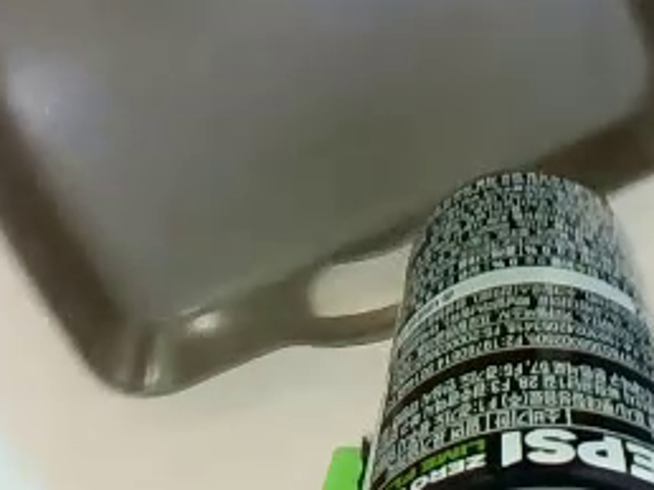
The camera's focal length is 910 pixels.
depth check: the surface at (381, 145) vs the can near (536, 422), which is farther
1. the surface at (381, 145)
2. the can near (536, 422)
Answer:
1.
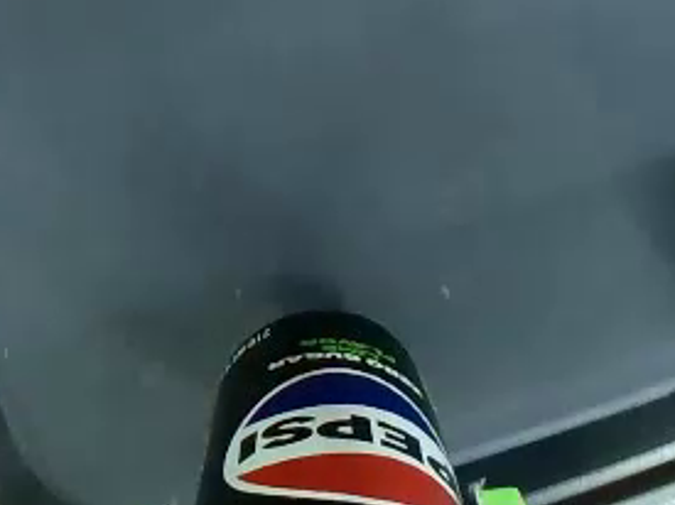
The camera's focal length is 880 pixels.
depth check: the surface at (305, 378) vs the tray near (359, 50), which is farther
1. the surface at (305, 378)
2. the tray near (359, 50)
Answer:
2.
